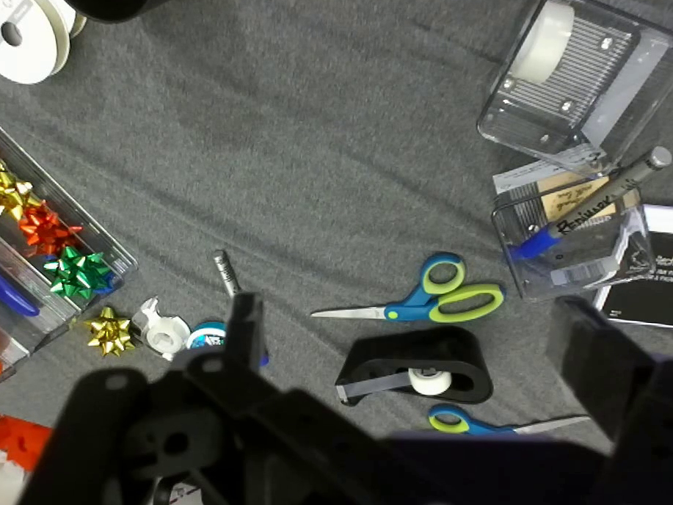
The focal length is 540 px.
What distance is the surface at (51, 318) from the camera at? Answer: 25 in.
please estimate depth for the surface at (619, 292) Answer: 21 in.
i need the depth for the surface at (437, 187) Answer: 20 in.
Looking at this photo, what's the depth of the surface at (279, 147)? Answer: 20 in.
